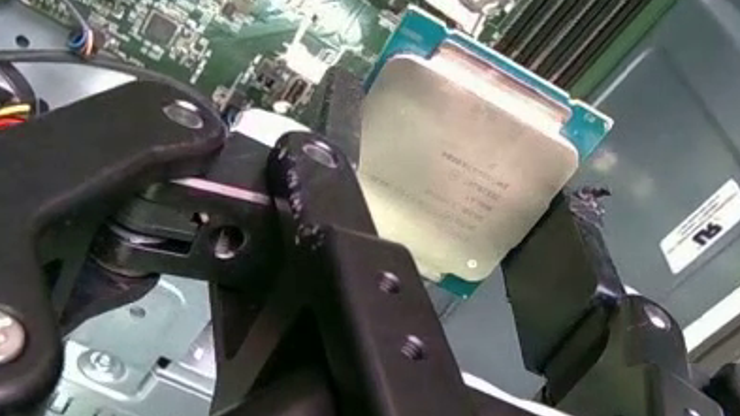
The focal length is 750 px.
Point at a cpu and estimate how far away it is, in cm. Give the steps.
Position in the image: (467, 147)
Edges: (362, 104), (543, 213)
Apparent span = √((543 − 362)² + (213 − 104)²) = 211 px
Real span ≈ 4.2 cm
Distance from the camera = focal length × real span ÷ apparent span = 750 × 4.2 ÷ 211 = 14.9 cm
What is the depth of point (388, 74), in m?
0.134
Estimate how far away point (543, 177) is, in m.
0.144
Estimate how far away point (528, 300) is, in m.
0.146
